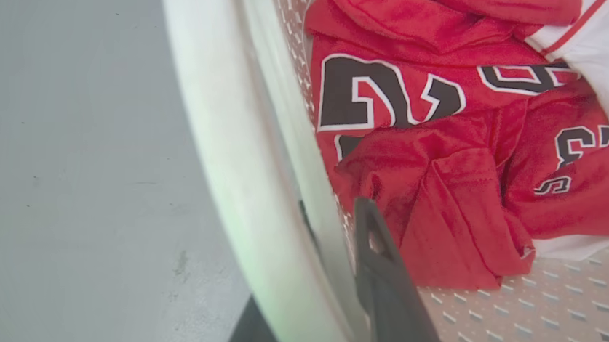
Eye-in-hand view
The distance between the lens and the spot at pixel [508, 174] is 21 cm.
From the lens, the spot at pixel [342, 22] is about 20 cm away.
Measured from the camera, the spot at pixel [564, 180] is 19 cm away.
